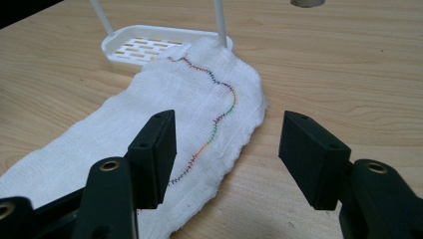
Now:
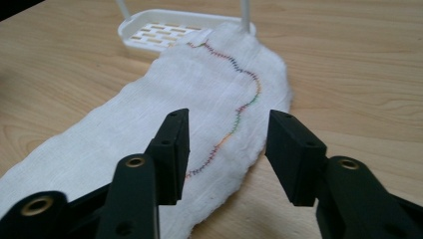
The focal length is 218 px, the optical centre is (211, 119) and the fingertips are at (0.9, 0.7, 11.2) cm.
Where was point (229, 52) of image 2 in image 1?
[207, 65]
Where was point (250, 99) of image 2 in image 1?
[227, 109]
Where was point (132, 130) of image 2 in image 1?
[114, 143]
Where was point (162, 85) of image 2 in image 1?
[143, 97]
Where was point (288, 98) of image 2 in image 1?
[263, 107]
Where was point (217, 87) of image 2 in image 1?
[196, 98]
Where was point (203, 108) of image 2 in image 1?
[182, 119]
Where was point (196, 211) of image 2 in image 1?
[173, 219]
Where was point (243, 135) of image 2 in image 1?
[220, 144]
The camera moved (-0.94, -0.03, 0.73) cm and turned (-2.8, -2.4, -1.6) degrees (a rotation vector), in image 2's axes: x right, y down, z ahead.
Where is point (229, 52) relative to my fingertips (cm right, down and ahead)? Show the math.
In image 1: (207, 65)
Lens distortion: small
With the camera's turn undone = (207, 65) rotated by (2.8, 2.4, 1.6) degrees = (218, 54)
Parallax in x = 218 − 229 = -11 px
Pixels from centre = 218 − 211 = 7 px
Depth = (focal length × move right − pixels from centre × move ahead) ÷ parallax = (218 × (-0.94) − 7 × 0.73) ÷ (-11) = (-204.92 − 5.11) ÷ (-11) = -210.03 ÷ (-11) = 19.1 cm
Right of the camera = (x − centre x) × depth ÷ focal length = (229 − 211) × 19.1 ÷ 218 = 1.6 cm
Down from the camera = (y − centre y) × depth ÷ focal length = (52 − 119) × 19.1 ÷ 218 = -5.9 cm
From the fingertips = (right, down, depth) − fingertips = (1.6, -5.9, 19.1) − (0.9, 0.7, 11.2) = (0.7, -6.6, 7.9) cm
Between the fingers? no
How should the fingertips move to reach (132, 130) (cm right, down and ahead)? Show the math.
In image 1: (114, 143)
Lens distortion: small
With the camera's turn undone = (114, 143) rotated by (2.8, 2.4, 1.6) degrees = (125, 129)
Parallax in x = 125 − 132 = -7 px, too small to triangulate
Estimated depth ≈ 16.6 cm
Right of the camera = (x − centre x) × depth ÷ focal length = (132 − 211) × 16.6 ÷ 218 = -6.0 cm
Down from the camera = (y − centre y) × depth ÷ focal length = (130 − 119) × 16.6 ÷ 218 = 0.8 cm
From the fingertips = (right, down, depth) − fingertips = (-6.0, 0.8, 16.6) − (0.9, 0.7, 11.2) = (-6.9, 0.1, 5.4) cm
Between the fingers? no
